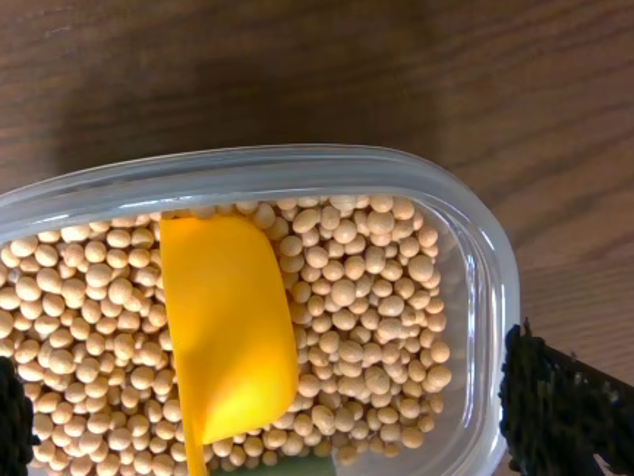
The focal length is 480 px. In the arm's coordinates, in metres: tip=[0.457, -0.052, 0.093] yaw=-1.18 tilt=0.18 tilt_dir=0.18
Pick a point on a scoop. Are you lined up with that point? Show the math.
Scoop: at (226, 296)
Where the gripper would land: (244, 316)
Gap right in the picture ≈ -0.004 m
Gap up in the picture ≈ 0.005 m
Picture right, in the arm's axes = (cos(yaw), sin(yaw)) = (cos(-1.18), sin(-1.18)) = (0.381, -0.925)
Picture up, in the arm's axes = (-sin(yaw), cos(yaw)) = (0.925, 0.381)
Move = gap right · picture right + gap up · picture up = -0.004 · (0.381, -0.925) + 0.005 · (0.925, 0.381) = (0.003, 0.006) m
Goal = tip + move = (0.457, -0.052) + (0.003, 0.006) = (0.460, -0.046) m
Distance to move = √(0.003² + 0.006²) = 0.007 m
Lined up (within 0.02 m)? 0.007 < 0.02, so yes
